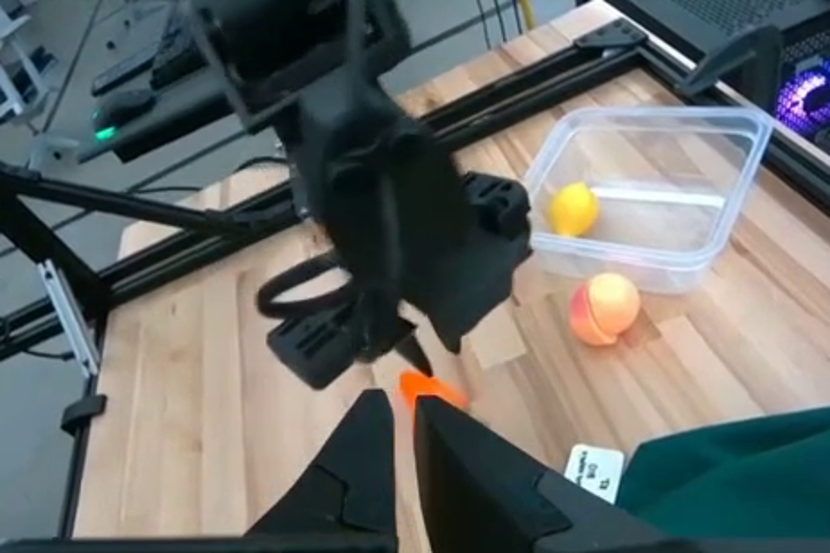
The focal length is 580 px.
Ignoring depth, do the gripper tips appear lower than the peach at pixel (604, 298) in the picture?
yes
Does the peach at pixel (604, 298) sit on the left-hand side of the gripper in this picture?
no
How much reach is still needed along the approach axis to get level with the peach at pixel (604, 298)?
0.326 m
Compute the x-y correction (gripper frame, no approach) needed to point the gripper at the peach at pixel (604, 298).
right: 0.196 m and down: 0.087 m
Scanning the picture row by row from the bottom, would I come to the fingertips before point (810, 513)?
no
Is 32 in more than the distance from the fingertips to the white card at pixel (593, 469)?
yes
